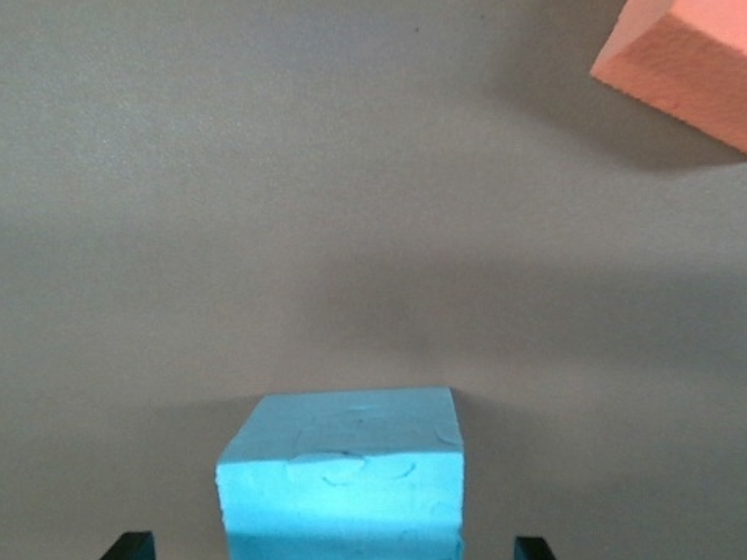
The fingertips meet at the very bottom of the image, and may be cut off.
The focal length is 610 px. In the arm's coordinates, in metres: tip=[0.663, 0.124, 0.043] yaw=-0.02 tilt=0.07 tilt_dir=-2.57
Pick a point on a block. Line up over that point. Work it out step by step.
Block: pixel (338, 483)
Where the gripper would land: (339, 549)
Offset right in the picture ≈ 0.002 m
Offset up in the picture ≈ 0.024 m
Picture right, in the arm's axes = (cos(yaw), sin(yaw)) = (cos(-0.02), sin(-0.02)) = (1.000, -0.020)
Picture up, in the arm's axes = (-sin(yaw), cos(yaw)) = (0.020, 1.000)
Move = offset right × picture right + offset up × picture up = 0.002 × (1.000, -0.020) + 0.024 × (0.020, 1.000) = (0.002, 0.024) m
New position = tip + move = (0.663, 0.124) + (0.002, 0.024) = (0.665, 0.148) m
Distance to move = √(0.002² + 0.024²) = 0.024 m
Lined up already (within 0.02 m)? 0.024 ≥ 0.02, so no
